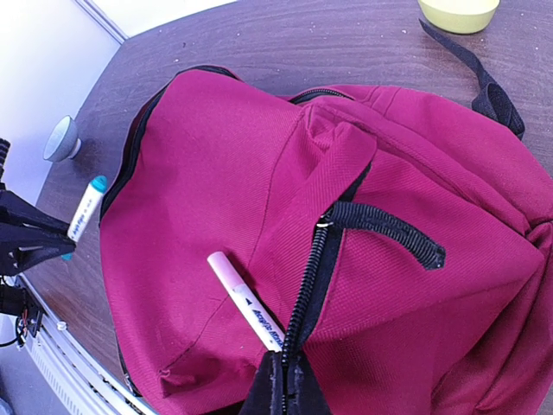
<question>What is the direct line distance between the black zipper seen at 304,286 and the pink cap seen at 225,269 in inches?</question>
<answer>around 4.0 inches</answer>
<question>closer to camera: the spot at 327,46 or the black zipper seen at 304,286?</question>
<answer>the black zipper seen at 304,286</answer>
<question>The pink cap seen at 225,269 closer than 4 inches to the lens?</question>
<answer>no</answer>
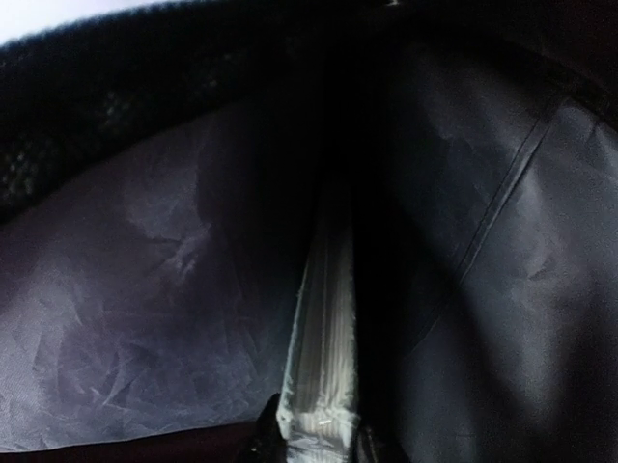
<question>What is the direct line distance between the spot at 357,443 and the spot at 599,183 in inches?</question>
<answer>around 4.8 inches</answer>
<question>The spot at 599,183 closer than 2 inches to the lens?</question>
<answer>no</answer>
